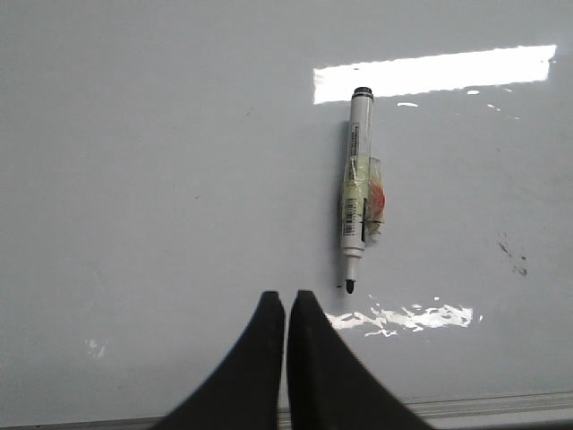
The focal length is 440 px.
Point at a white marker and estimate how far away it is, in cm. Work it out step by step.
Position in the image: (356, 170)
Opposite edges: (348, 292), (362, 86)
Apparent size = √((362 - 348)² + (292 - 86)²) = 206 px
Actual size ≈ 13.7 cm
Distance from the camera = focal length × actual size / apparent size = 440 × 13.7 / 206 = 29.3 cm
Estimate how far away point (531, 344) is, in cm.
27.6
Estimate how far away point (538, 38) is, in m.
0.346
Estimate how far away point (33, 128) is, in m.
0.320
